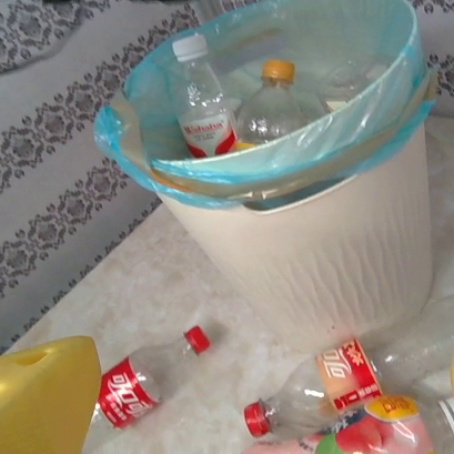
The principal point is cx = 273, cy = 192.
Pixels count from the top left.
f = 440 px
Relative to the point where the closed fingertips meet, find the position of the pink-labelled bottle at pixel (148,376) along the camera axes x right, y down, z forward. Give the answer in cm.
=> (-13.7, 16.6, 38.0)
